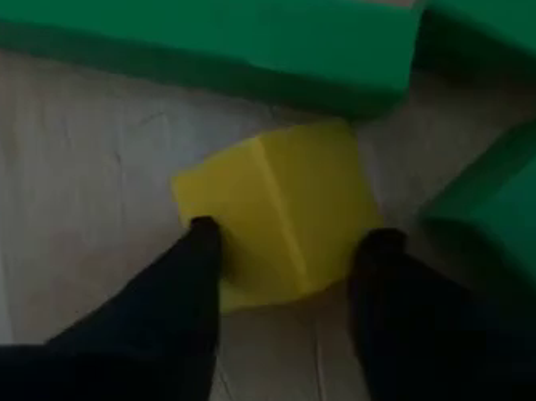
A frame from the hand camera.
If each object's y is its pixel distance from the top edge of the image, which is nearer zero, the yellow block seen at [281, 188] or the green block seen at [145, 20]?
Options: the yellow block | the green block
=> the green block
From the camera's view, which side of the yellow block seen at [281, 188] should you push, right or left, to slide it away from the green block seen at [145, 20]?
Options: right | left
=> left
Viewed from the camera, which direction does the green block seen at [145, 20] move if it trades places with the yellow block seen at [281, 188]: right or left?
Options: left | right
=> right
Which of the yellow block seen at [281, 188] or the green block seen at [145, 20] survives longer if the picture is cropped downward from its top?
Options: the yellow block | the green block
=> the yellow block
